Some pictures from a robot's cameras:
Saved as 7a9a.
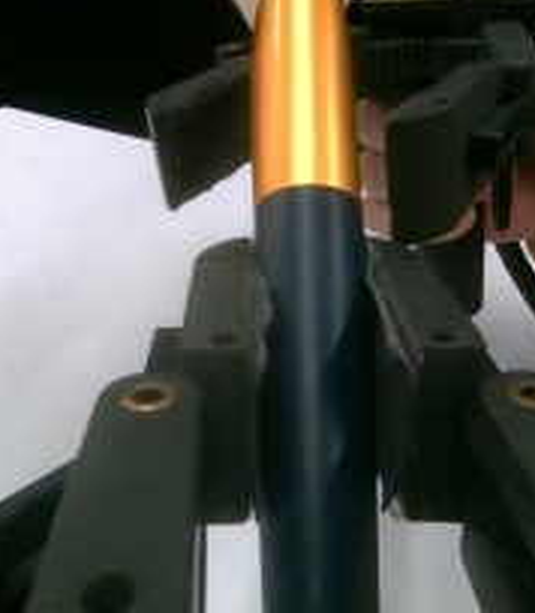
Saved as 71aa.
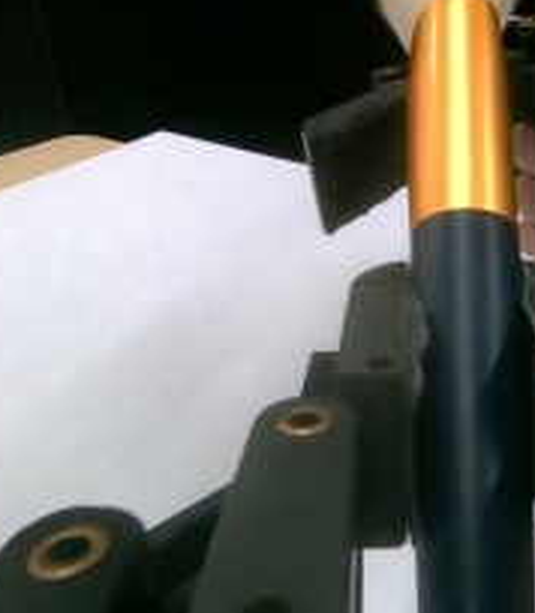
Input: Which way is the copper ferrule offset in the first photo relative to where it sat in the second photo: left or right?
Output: Left
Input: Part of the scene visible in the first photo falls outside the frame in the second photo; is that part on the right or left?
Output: Right
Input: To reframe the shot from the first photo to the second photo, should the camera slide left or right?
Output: Left
